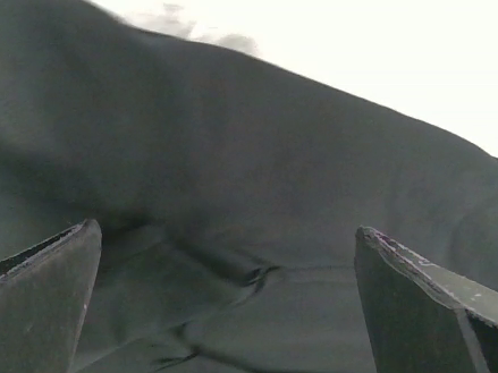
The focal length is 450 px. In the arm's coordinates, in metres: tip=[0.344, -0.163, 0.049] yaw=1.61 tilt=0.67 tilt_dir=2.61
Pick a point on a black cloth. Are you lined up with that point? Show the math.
Black cloth: pixel (39, 116)
Where the gripper would land, going straight down: (193, 197)
Offset right in the image ≈ -0.054 m
Offset up in the image ≈ 0.037 m
Image right, in the arm's axes = (cos(yaw), sin(yaw)) = (cos(1.61), sin(1.61)) = (-0.039, 0.999)
Image up, in the arm's axes = (-sin(yaw), cos(yaw)) = (-0.999, -0.039)
Move = offset right × image right + offset up × image up = -0.054 × (-0.039, 0.999) + 0.037 × (-0.999, -0.039) = (-0.035, -0.055) m
Goal = tip + move = (0.344, -0.163) + (-0.035, -0.055) = (0.309, -0.218) m
Distance to move = √((-0.035)² + (-0.055)²) = 0.065 m
Lined up (within 0.02 m)? 0.065 ≥ 0.02, so no
